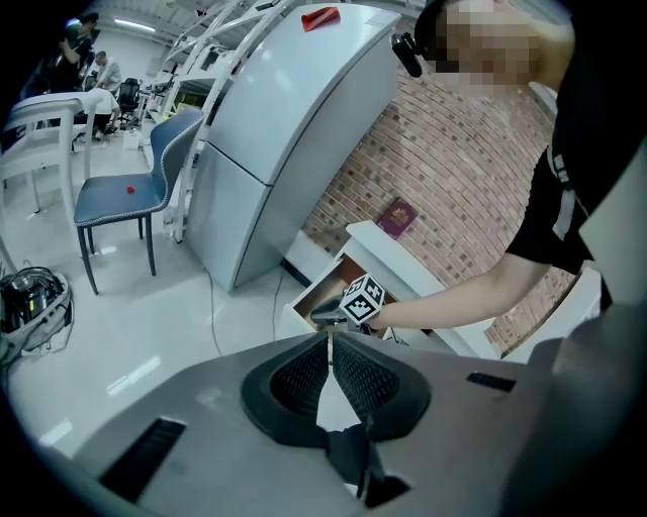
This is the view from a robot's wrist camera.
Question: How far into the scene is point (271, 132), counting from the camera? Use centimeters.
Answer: 41cm.

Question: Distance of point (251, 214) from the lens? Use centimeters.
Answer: 54cm.

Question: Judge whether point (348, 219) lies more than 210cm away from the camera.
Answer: Nope.

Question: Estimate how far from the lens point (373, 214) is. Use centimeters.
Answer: 93cm.

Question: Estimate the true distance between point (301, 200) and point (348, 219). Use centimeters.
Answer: 36cm.

